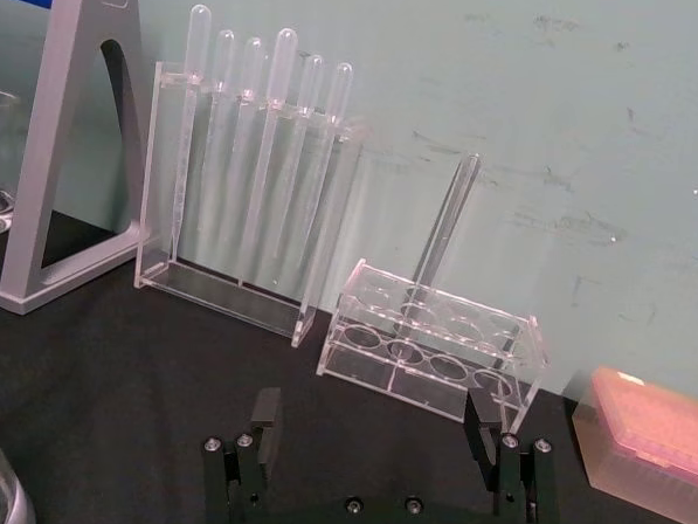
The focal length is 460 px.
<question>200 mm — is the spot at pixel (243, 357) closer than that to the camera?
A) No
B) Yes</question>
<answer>A</answer>
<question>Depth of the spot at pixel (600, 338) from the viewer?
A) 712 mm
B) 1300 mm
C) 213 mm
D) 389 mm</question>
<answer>D</answer>
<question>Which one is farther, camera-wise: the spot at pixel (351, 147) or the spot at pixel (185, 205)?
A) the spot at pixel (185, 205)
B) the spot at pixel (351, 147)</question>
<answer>A</answer>
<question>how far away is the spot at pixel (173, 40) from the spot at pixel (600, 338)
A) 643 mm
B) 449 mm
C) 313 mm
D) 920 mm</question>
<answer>B</answer>
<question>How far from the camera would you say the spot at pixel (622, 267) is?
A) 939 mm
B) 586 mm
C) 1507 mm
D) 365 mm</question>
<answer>D</answer>
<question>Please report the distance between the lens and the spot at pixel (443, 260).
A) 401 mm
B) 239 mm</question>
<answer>A</answer>
